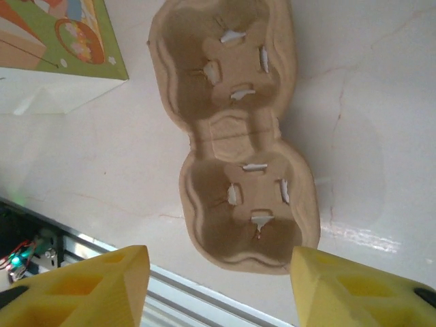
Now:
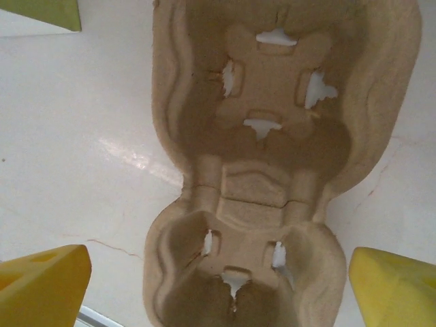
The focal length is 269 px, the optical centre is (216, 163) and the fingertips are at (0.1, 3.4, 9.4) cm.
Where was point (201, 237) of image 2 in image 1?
[224, 187]
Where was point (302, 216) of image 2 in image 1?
[271, 140]
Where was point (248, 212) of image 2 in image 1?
[230, 144]
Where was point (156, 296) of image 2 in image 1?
[195, 227]
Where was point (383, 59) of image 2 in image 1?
[272, 17]
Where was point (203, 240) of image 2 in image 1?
[226, 190]
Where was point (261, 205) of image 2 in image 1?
[235, 136]
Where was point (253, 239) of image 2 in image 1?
[263, 182]
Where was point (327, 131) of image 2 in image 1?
[274, 79]
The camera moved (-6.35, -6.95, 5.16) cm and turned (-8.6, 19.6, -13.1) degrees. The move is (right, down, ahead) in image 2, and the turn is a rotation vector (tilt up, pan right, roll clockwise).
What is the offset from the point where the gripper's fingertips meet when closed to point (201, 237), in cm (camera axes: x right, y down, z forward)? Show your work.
Same point in image 1: (224, 187)
Lens distortion: small
With the camera's turn undone = (224, 187) rotated by (8.6, -19.6, 13.1) degrees = (129, 137)
Shift in y = 137 - 237 = -100 px
Pixels from centre = 137 - 163 = -26 px
Depth = (focal length · move down - pixels from centre · move ahead) / shift = (269 · (-6.95) - (-26) · 5.16) / (-100) = (-1869.55 - (-134.16)) / (-100) = -1735.39 / (-100) = 17.4 cm
Right of the camera = (x - centre x) · depth / focal length = (201 - 216) · 17.4 / 269 = -1.0 cm
Down from the camera = (y - centre y) · depth / focal length = (237 - 163) · 17.4 / 269 = 4.8 cm
From the fingertips = (right, down, depth) - fingertips = (-1.0, 4.8, 17.4) - (0.1, 3.4, 9.4) = (-1.1, 1.4, 8.0) cm
Between the fingers? no
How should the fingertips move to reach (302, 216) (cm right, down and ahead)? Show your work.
Same point in image 1: (271, 140)
Lens distortion: small
With the camera's turn undone = (271, 140) rotated by (8.6, -19.6, 13.1) degrees = (187, 102)
Shift in x = 187 - 302 = -115 px
Pixels from centre = 187 - 216 = -29 px
Depth = (focal length · move right - pixels from centre · move ahead) / shift = (269 · (-6.35) - (-29) · 5.16) / (-115) = (-1708.15 - (-149.64)) / (-115) = -1558.51 / (-115) = 13.6 cm
Right of the camera = (x - centre x) · depth / focal length = (302 - 216) · 13.6 / 269 = 4.3 cm
Down from the camera = (y - centre y) · depth / focal length = (216 - 163) · 13.6 / 269 = 2.7 cm
From the fingertips = (right, down, depth) - fingertips = (4.3, 2.7, 13.6) - (0.1, 3.4, 9.4) = (4.2, -0.7, 4.2) cm
Between the fingers? no
